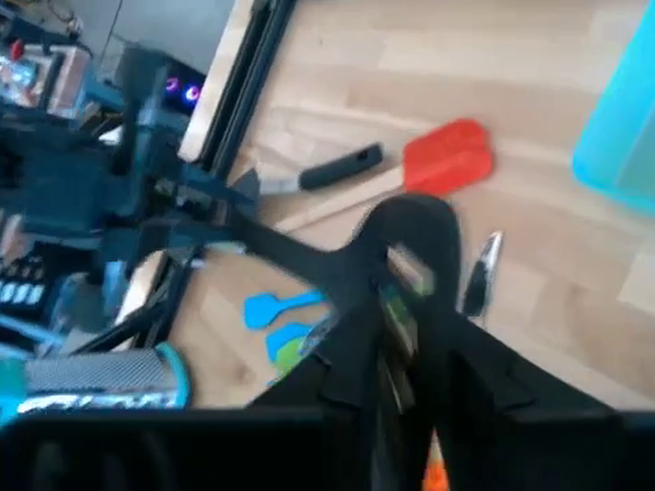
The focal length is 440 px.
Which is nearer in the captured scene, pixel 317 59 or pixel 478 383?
pixel 478 383

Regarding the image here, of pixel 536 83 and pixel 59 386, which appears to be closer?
pixel 536 83

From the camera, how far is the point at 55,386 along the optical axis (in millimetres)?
518

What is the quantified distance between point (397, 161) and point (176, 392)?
42.0 centimetres

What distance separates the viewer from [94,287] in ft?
0.95

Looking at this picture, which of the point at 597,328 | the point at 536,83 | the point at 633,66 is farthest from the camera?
the point at 536,83

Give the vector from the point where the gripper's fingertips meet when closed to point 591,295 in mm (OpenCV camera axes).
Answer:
(163, 16, 182)

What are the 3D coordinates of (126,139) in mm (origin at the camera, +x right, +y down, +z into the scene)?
(-123, -65, 282)

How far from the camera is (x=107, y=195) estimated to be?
28.0 cm

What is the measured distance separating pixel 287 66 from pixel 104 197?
1.351 feet

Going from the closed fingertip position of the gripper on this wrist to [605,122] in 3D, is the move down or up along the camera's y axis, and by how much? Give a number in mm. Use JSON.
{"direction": "up", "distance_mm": 94}

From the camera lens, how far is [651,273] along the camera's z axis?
0.879 feet

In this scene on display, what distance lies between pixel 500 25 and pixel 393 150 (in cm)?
14.8

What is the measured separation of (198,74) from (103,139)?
2238 mm

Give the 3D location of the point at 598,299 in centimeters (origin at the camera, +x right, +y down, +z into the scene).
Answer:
(18.5, 3.7, 28.7)

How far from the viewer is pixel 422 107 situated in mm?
431

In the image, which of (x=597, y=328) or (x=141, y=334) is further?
(x=141, y=334)

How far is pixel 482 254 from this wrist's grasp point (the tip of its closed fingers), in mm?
269

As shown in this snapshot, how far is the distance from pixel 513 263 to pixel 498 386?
0.975 feet

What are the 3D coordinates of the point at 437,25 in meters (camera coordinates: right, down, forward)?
(0.112, -0.224, 0.439)

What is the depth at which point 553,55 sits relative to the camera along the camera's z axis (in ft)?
1.13

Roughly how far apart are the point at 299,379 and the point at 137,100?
267 millimetres

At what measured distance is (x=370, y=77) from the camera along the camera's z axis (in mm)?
494

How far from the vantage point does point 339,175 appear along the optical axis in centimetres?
47.8

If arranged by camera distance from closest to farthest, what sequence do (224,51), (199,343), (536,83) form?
(536,83) → (199,343) → (224,51)

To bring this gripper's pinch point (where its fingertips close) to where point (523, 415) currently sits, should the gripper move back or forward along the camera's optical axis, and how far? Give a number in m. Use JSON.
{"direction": "back", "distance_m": 0.053}

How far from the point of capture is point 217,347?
0.60m
